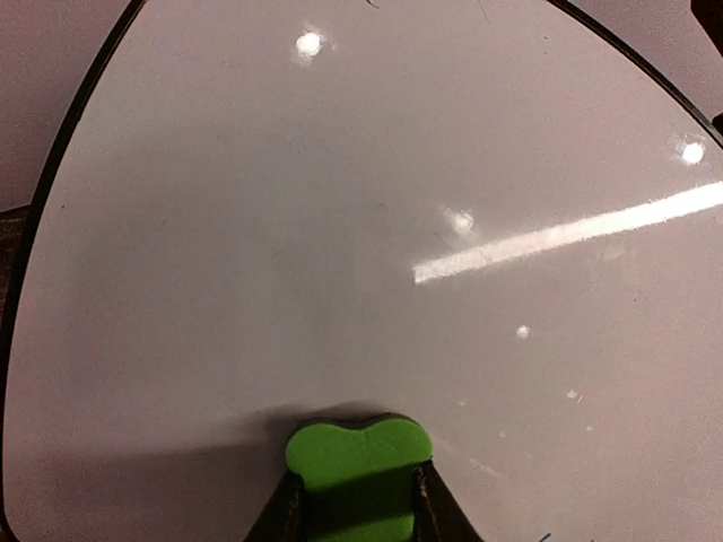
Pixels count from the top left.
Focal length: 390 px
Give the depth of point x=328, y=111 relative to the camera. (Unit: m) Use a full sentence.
Point x=328, y=111 appears at a camera distance of 0.103 metres.

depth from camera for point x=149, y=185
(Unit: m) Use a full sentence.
In this image, the depth of point x=149, y=185 is roughly 0.099 metres.

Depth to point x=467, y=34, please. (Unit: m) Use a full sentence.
Point x=467, y=34 has a depth from the camera of 0.106 metres.

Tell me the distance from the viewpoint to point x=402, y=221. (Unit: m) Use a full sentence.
Looking through the camera, point x=402, y=221 is about 0.104 metres away.

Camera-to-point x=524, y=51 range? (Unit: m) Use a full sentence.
The camera's distance to point x=524, y=51 comes out to 0.107 metres.

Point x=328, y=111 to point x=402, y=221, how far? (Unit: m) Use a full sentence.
The real-world distance between point x=328, y=111 and point x=402, y=221 is approximately 0.038 metres.

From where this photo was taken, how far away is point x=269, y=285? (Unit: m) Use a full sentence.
Looking through the camera, point x=269, y=285 is about 0.102 metres away.

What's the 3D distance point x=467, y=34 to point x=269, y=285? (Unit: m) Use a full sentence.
The distance from point x=467, y=34 to point x=269, y=285 is 0.100 metres.

